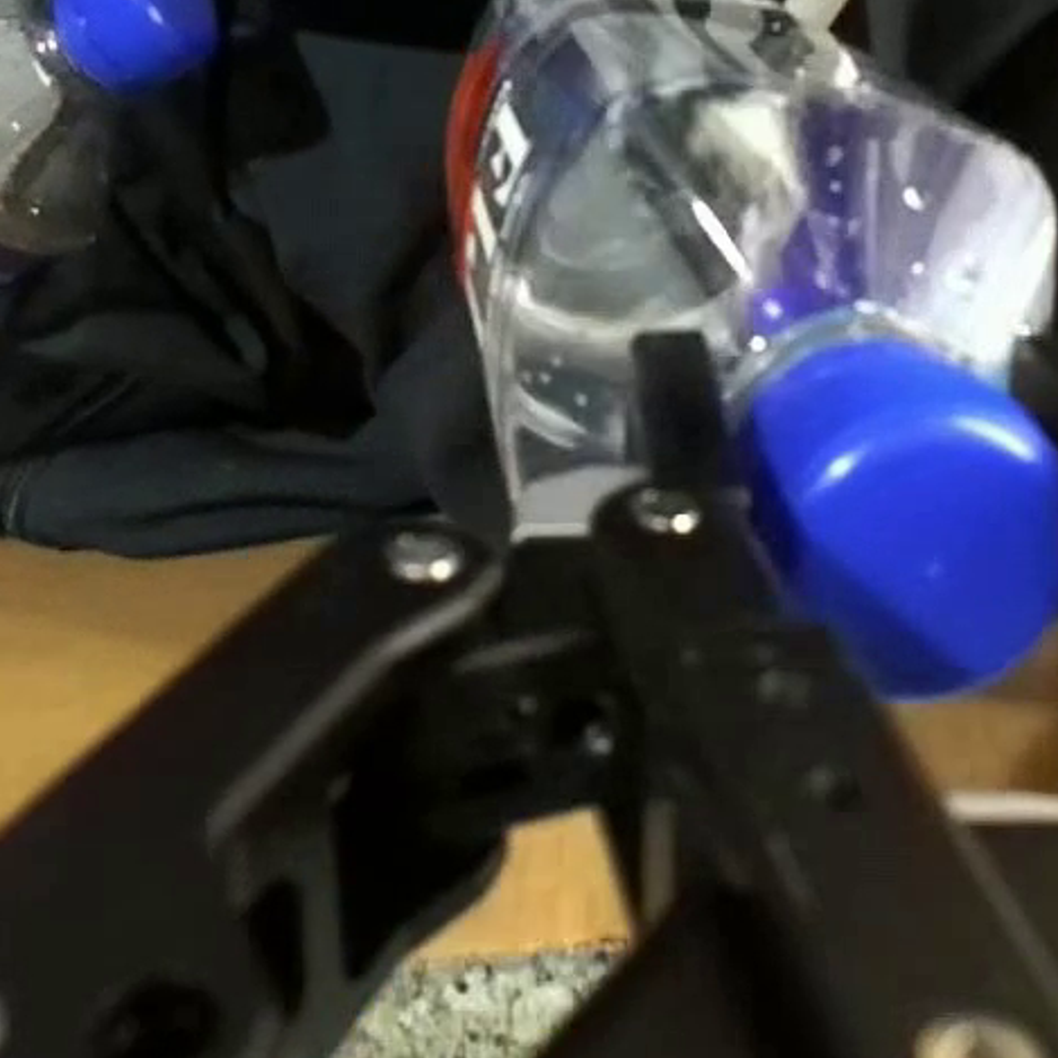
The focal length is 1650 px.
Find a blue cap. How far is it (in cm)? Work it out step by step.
Pixel: (907, 465)
Opposite edges: (779, 372), (1036, 637)
Apparent size = √((1036 − 779)² + (637 − 372)²) = 369 px
Real size ≈ 3.3 cm
Distance = focal length × real size / apparent size = 1650 × 3.3 / 369 = 14.8 cm
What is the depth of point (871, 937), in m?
0.077
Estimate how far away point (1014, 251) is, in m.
0.185
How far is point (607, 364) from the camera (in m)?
0.188
